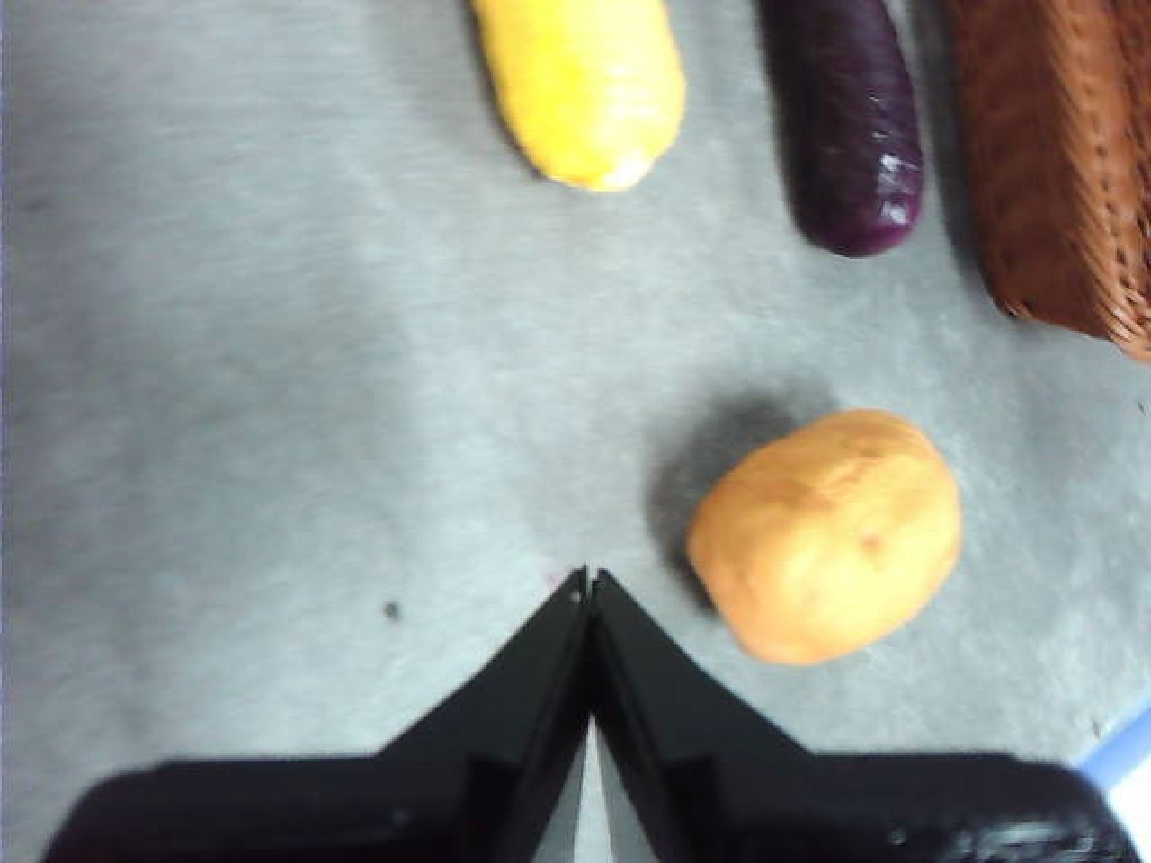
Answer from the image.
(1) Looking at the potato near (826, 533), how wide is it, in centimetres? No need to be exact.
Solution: 8 cm
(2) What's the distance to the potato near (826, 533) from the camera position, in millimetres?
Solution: 202 mm
